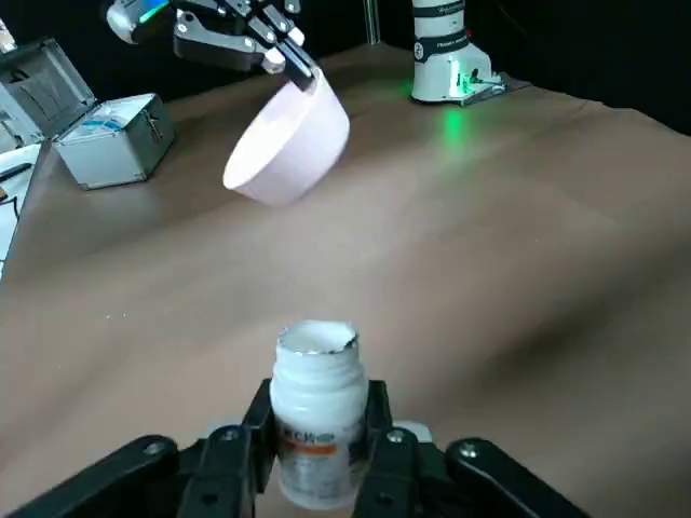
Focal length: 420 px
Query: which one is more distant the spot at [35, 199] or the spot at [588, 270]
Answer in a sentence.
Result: It would be the spot at [35, 199].
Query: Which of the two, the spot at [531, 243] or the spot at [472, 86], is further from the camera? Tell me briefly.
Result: Probably the spot at [472, 86].
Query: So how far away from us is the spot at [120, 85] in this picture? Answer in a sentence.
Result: The spot at [120, 85] sits about 131.5 cm away.
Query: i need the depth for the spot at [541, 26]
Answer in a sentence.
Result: The depth is 91.6 cm.
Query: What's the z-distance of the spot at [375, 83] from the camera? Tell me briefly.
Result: Roughly 119.8 cm.
